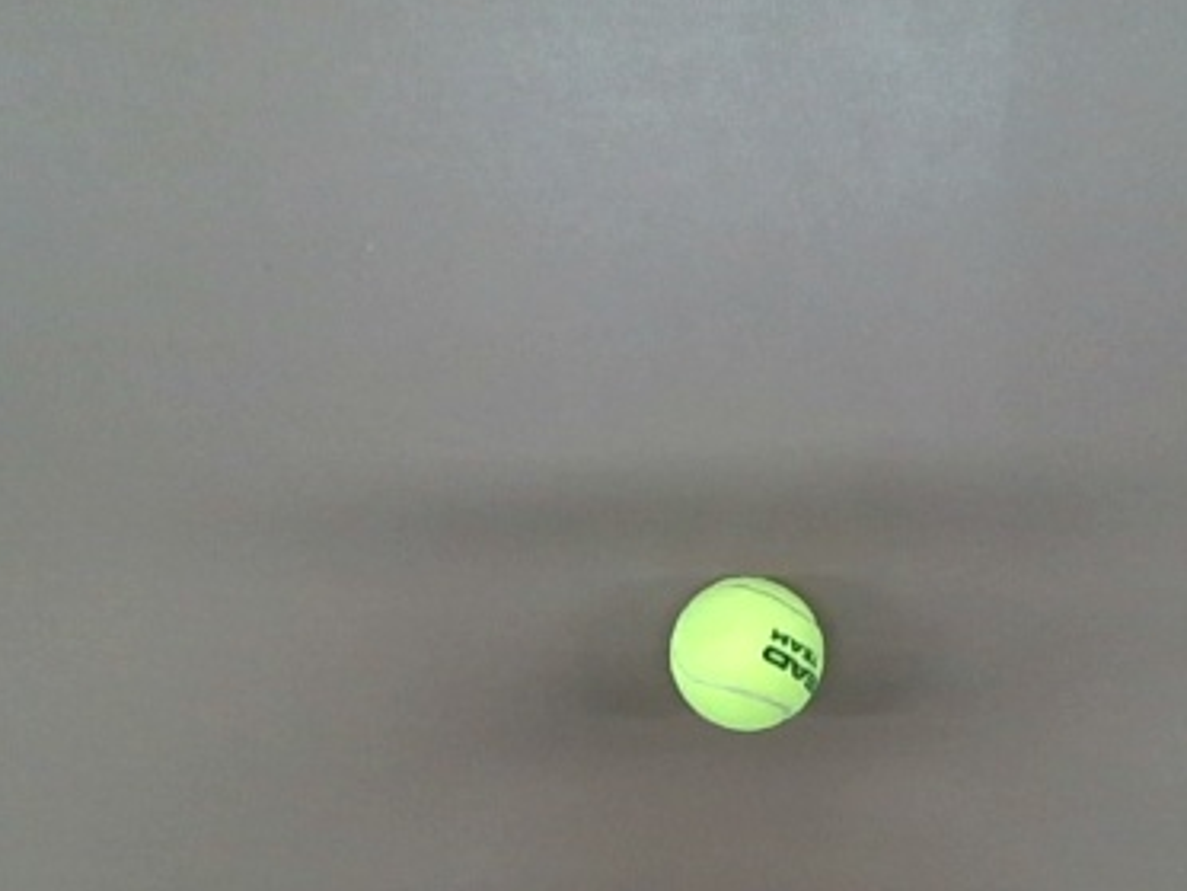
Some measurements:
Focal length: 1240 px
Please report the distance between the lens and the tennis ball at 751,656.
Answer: 0.475 metres
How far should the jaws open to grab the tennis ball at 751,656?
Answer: 0.062 metres
